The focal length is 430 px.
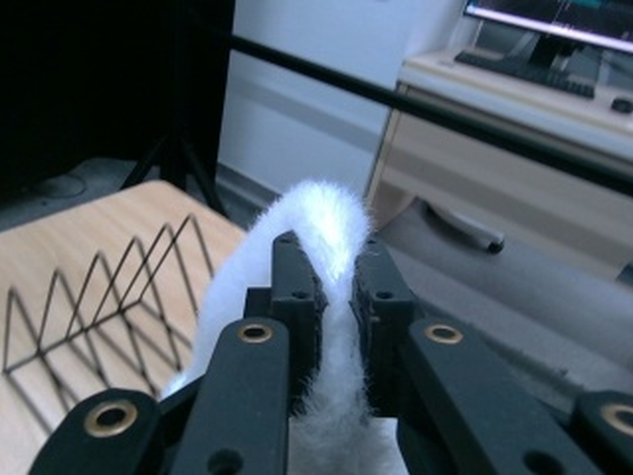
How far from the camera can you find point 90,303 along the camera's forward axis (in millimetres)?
498

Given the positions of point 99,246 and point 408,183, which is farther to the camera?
point 408,183

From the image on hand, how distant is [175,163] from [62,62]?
509 millimetres

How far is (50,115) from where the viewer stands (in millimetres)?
1492

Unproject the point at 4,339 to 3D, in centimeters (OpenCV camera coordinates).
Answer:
(-33.2, 10.9, 43.4)

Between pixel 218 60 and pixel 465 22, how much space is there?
928 millimetres

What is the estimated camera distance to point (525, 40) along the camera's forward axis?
171.8 cm

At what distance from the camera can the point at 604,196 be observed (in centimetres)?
123.4

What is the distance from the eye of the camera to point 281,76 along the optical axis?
63.27 inches

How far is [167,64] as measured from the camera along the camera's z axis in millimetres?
1450

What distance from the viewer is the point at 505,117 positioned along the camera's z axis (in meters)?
1.246

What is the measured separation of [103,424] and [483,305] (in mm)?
1696

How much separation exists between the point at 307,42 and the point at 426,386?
157.3 centimetres

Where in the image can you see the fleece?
(329, 226)

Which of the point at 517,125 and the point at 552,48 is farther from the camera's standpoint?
the point at 552,48

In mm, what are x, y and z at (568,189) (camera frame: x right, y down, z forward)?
(718, -139, 1272)

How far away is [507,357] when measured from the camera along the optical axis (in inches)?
55.72

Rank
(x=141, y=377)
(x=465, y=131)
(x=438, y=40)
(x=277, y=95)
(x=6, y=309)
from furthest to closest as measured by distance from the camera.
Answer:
(x=277, y=95)
(x=438, y=40)
(x=465, y=131)
(x=6, y=309)
(x=141, y=377)
